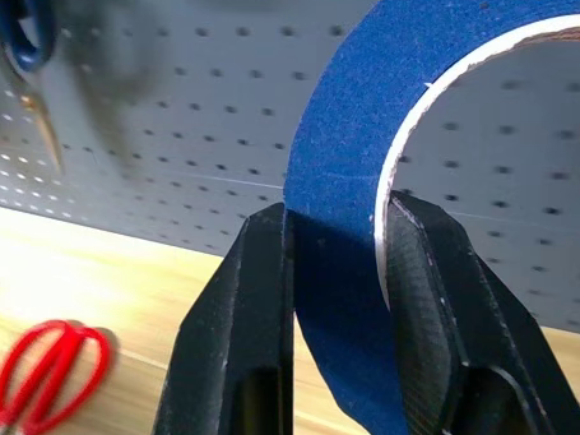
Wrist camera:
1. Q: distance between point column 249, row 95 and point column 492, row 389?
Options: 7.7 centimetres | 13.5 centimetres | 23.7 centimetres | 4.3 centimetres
23.7 centimetres
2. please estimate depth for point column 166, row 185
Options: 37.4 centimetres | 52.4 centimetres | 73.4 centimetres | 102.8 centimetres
37.4 centimetres
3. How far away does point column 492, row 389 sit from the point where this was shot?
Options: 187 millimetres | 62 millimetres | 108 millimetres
62 millimetres
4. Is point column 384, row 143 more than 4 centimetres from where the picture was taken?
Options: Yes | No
Yes
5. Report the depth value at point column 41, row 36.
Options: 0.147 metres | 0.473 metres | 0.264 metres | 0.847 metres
0.264 metres
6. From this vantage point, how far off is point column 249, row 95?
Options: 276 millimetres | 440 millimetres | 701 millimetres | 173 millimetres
276 millimetres
